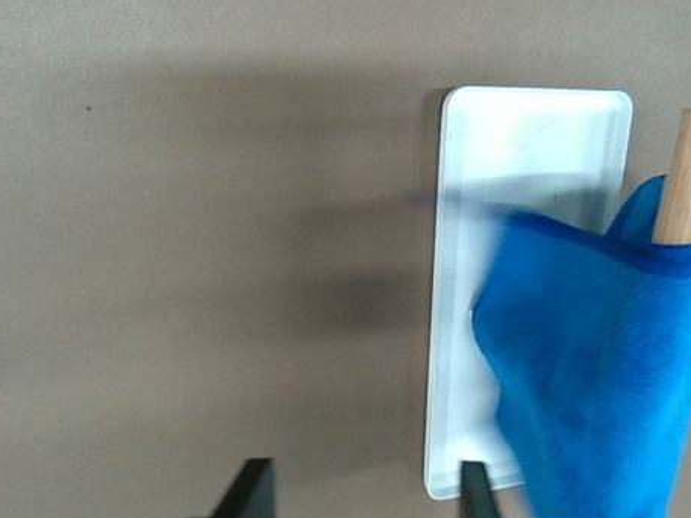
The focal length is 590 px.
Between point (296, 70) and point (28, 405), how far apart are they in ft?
0.660

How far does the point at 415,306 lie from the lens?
318 millimetres

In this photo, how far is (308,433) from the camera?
12.82 inches

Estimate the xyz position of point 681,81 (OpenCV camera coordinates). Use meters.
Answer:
(0.188, -0.100, 0.317)

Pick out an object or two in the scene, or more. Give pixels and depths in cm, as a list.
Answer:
- towel (609, 379): 20.3 cm

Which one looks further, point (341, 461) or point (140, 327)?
point (341, 461)

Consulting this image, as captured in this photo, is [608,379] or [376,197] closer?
[608,379]

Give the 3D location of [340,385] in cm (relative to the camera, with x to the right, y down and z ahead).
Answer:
(-0.3, 7.0, 32.2)

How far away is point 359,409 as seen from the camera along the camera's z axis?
32.9cm

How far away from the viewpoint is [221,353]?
30.2 cm

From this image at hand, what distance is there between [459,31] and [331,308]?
15.1 cm

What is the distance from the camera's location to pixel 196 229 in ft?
0.927

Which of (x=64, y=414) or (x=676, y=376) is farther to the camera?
(x=64, y=414)

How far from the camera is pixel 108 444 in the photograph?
302 millimetres

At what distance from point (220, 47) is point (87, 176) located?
80 millimetres

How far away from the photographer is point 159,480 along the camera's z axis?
313 millimetres

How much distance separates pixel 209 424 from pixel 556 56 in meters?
0.262

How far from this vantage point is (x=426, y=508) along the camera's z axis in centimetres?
35.9
